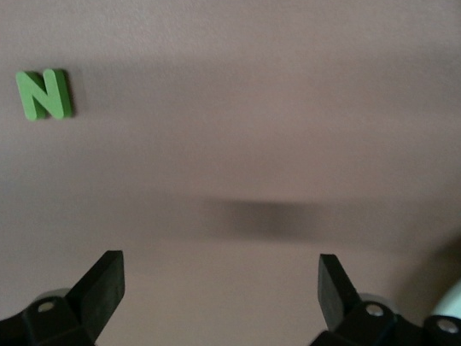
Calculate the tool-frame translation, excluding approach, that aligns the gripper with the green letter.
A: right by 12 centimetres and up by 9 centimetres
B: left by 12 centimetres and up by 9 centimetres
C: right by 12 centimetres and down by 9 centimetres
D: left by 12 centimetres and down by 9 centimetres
B

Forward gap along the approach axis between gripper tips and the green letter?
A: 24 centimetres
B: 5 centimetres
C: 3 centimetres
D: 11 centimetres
B

